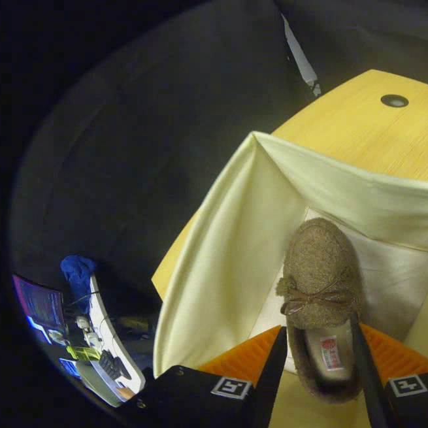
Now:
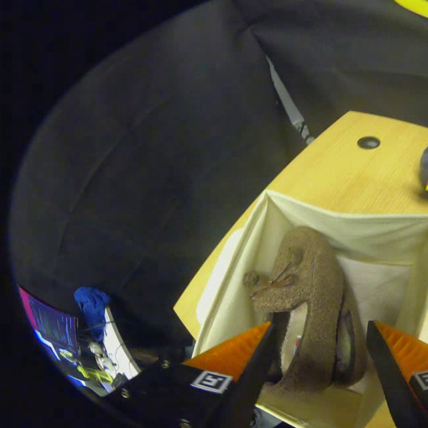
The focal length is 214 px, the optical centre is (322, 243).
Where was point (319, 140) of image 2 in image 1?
[334, 92]
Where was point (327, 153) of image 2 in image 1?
[344, 106]
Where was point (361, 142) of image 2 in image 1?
[385, 99]
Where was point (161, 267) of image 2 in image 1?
[148, 230]
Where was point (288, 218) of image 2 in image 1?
[285, 174]
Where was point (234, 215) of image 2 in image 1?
hidden
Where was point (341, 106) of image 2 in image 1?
[362, 64]
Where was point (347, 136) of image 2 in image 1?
[368, 91]
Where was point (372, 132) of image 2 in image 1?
[398, 92]
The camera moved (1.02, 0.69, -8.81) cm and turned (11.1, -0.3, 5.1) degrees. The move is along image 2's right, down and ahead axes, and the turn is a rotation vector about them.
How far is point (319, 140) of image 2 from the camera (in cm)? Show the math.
Same point in image 1: (334, 92)
Lens distortion: too large to triangulate
Depth by eye ≈ 53.4 cm
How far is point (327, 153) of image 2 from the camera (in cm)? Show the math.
Same point in image 1: (344, 106)
Lens distortion: too large to triangulate
Depth by eye ≈ 49.6 cm
